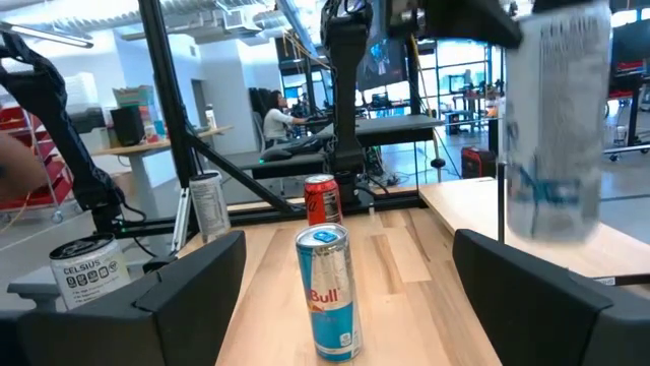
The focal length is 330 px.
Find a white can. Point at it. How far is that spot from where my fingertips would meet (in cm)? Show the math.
Where the fingertips would meet: at (356, 241), depth ≈ 10.9 cm
White can: at (210, 207), depth ≈ 60.8 cm
Forward = object depth - fingertip depth = 60.8 - 10.9 = 49.9 cm
Right of the fingertips ≈ -22.0 cm
Down from the fingertips ≈ 2.3 cm
Distance = √(forward² + right² + down²) = √(49.9² + (-22.0)² + 2.3²) = 54.6 cm
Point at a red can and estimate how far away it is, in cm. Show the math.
Location: (321, 187)
Edge pixels: (306, 202), (339, 198)
Apparent size = √((339 - 306)² + (202 - 198)²) = 33 px
Physical size ≈ 6.2 cm
Distance = focal length · physical size / apparent size = 330 · 6.2 / 33 = 62.0 cm
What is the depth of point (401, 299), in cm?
43.2
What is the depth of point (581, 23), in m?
0.21
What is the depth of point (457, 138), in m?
4.60
